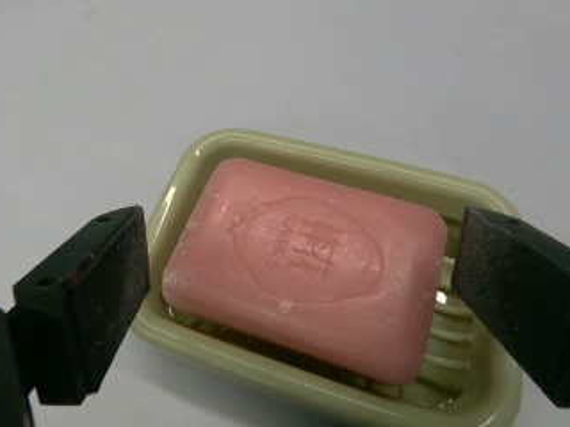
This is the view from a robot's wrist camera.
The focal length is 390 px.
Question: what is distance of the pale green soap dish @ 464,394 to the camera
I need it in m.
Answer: It's about 0.109 meters away.

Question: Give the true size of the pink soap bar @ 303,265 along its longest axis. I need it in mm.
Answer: Probably 75 millimeters.

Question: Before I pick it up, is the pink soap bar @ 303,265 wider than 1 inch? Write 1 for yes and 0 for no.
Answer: 1

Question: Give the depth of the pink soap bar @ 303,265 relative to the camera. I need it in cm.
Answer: It's 11.1 centimeters away.

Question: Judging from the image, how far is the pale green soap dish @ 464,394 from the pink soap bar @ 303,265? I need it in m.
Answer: They're about 0.058 meters apart.

